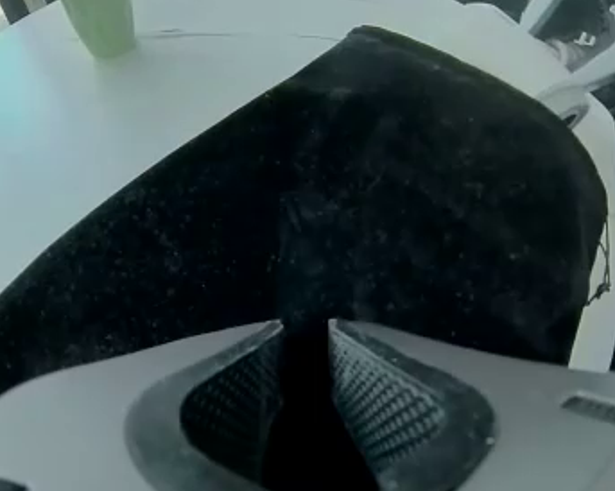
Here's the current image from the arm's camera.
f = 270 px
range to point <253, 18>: 0.20m
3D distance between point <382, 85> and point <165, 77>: 0.16m
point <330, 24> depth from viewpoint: 0.21m
